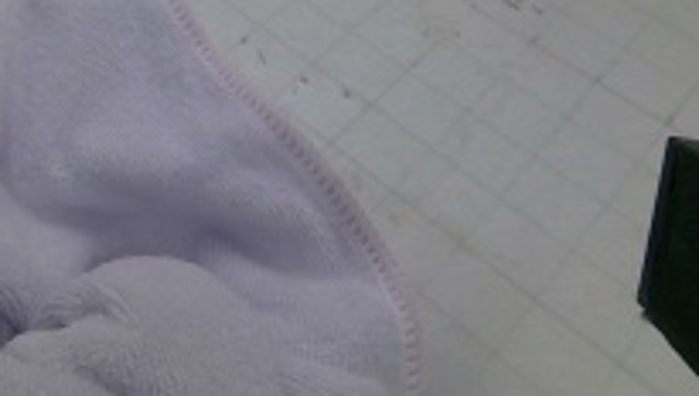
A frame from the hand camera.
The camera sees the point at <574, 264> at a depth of 8.6 in.
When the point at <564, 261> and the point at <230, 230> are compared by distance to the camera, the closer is the point at <230, 230>.
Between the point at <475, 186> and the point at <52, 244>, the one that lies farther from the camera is the point at <475, 186>.
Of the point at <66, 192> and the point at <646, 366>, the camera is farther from the point at <646, 366>.
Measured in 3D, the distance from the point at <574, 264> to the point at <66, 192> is 5.5 in.
